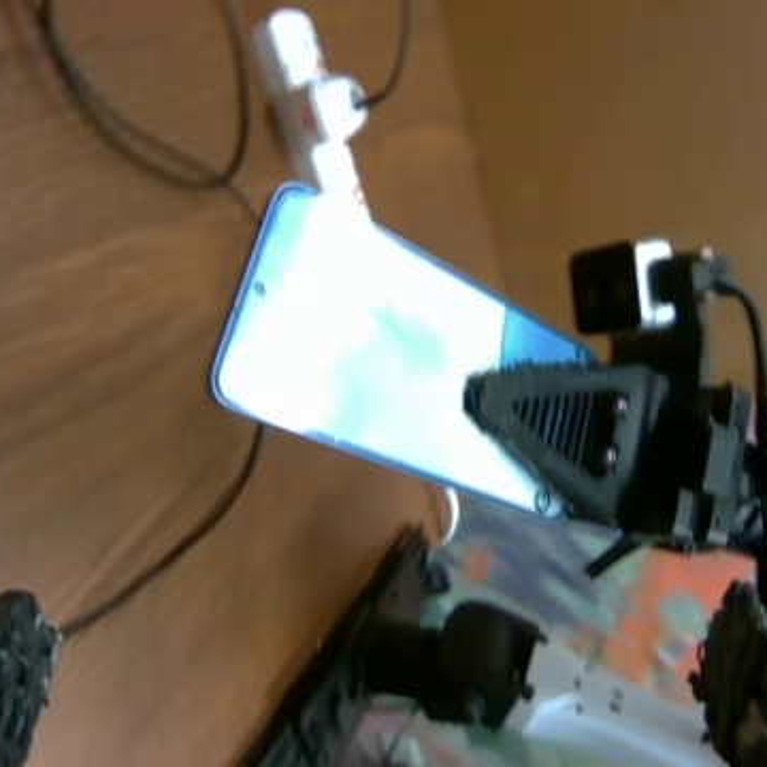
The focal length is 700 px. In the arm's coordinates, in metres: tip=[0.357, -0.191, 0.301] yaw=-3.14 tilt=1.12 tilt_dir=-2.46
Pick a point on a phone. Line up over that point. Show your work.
Phone: pixel (365, 329)
Where the gripper would land: left of the image
Error right in the image ≈ 0.106 m
Error up in the image ≈ 0.073 m
Image right, in the arm's axes = (cos(yaw), sin(yaw)) = (cos(-3.14), sin(-3.14)) = (-1.000, -0.002)
Image up, in the arm's axes = (-sin(yaw), cos(yaw)) = (0.002, -1.000)
Move = error right × image right + error up × image up = 0.106 × (-1.000, -0.002) + 0.073 × (0.002, -1.000) = (-0.106, -0.073) m
New position = tip + move = (0.357, -0.191) + (-0.106, -0.073) = (0.251, -0.264) m
Distance to move = √((-0.106)² + (-0.073)²) = 0.129 m
Already lined up (within 0.02 m)? 0.129 ≥ 0.02, so no
